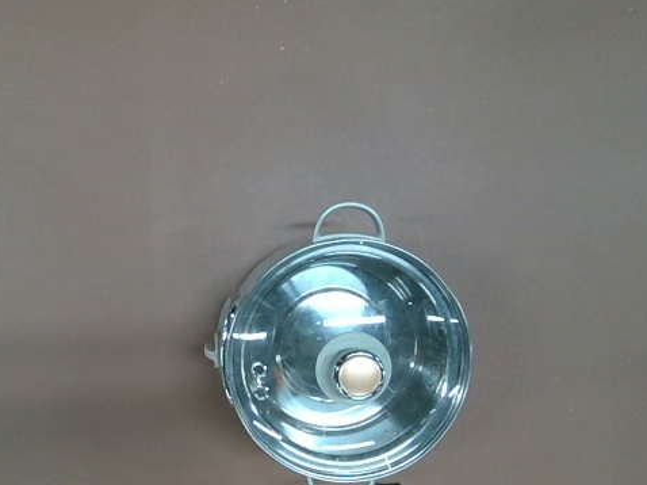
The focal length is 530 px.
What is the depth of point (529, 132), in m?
0.625
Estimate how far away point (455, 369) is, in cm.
52.3
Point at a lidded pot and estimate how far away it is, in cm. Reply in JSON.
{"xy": [349, 367], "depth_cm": 45.9}
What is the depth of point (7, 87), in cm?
61.1
